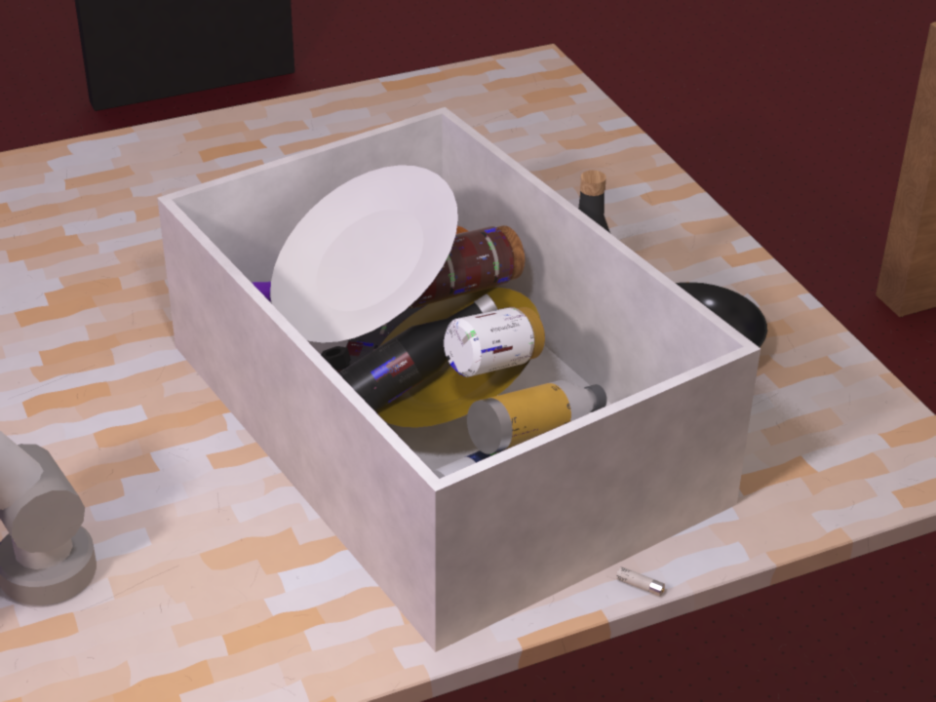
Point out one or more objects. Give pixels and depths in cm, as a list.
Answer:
- nut (336, 357): 196.5 cm
- bottle (406, 359): 185.1 cm

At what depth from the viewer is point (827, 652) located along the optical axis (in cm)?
249.9

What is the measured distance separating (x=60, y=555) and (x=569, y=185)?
982 mm

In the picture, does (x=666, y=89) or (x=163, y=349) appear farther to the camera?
(x=666, y=89)

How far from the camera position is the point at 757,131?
374.6cm

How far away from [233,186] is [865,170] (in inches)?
80.21

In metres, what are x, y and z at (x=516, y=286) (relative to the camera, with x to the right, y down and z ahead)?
(0.061, -0.082, 2.064)

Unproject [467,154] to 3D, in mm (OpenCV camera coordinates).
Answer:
(-1, -246, 2057)

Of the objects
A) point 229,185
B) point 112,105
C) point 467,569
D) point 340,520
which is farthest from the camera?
point 112,105

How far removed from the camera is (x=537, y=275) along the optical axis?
6.594 feet

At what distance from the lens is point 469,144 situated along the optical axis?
2044 mm

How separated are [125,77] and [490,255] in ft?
6.82

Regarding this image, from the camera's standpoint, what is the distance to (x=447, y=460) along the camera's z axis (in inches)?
74.01

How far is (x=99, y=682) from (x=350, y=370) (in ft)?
1.48

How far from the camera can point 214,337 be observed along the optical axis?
6.253ft

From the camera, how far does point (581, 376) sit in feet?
6.57

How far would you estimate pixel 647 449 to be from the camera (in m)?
1.68

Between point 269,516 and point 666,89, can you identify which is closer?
point 269,516
